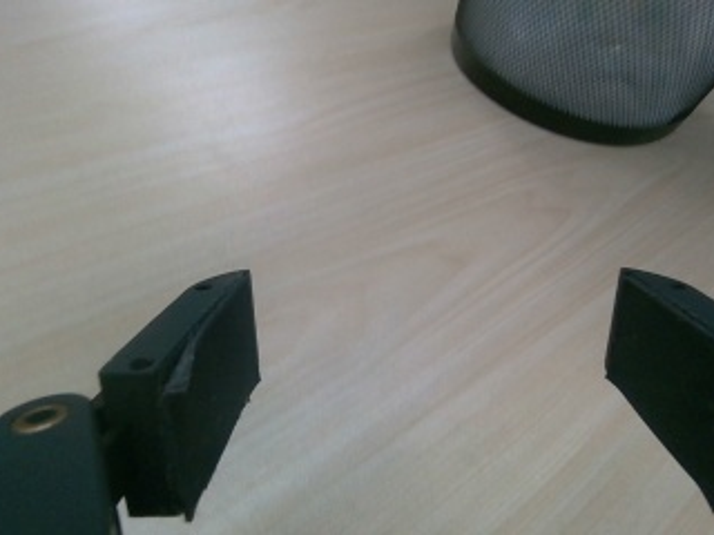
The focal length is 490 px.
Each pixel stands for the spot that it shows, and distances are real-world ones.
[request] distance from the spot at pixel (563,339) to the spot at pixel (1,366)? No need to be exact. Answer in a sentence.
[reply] I get 224mm.
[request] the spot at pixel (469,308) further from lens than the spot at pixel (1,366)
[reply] Yes
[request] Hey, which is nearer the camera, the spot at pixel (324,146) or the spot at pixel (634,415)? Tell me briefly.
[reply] Closer: the spot at pixel (634,415)
